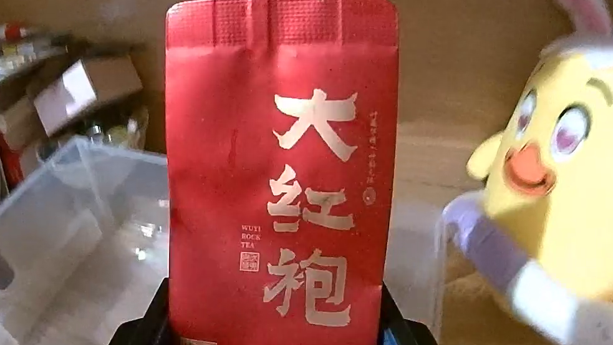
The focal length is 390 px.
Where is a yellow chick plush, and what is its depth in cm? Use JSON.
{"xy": [590, 174], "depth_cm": 13.5}
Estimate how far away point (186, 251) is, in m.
0.09
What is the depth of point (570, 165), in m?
0.14
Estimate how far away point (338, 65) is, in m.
0.07
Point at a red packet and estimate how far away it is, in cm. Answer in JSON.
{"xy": [282, 90], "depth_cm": 7.9}
